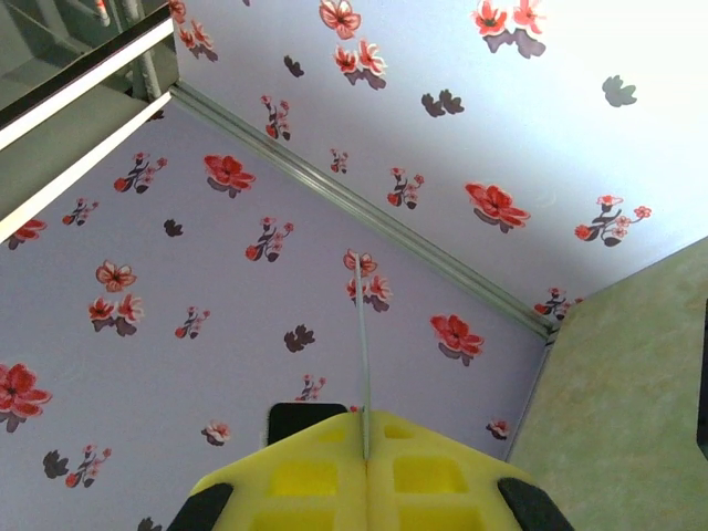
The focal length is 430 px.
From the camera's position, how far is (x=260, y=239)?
86.4 cm

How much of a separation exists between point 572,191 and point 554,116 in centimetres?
12.4

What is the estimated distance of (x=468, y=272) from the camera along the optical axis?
2.952 feet

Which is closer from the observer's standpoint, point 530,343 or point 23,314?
point 23,314

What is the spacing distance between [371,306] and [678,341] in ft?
1.635

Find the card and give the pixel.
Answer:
[362, 354]

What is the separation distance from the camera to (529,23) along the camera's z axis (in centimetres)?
49.6

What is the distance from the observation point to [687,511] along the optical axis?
0.366 m

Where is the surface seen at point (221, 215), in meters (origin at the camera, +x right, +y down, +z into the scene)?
(-0.273, -0.103, 0.868)

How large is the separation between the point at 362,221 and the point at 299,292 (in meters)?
0.210

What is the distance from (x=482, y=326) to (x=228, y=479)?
86.5 cm

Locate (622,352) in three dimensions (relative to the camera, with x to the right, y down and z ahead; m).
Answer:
(0.359, 0.117, 0.578)

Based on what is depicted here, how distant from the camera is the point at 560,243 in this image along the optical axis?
0.716 m

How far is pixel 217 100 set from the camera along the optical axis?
94.0 cm

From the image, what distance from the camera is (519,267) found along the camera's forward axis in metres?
0.813

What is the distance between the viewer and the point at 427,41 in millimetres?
581

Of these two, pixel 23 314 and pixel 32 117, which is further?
pixel 32 117
